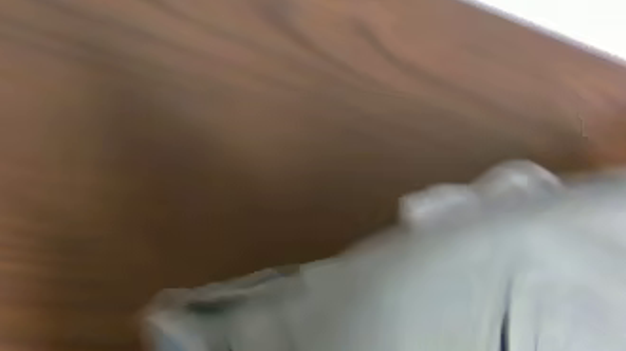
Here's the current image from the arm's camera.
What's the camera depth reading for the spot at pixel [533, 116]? approx. 0.543 m
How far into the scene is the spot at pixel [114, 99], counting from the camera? approx. 0.323 m
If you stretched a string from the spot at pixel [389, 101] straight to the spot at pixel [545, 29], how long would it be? approx. 0.227 m
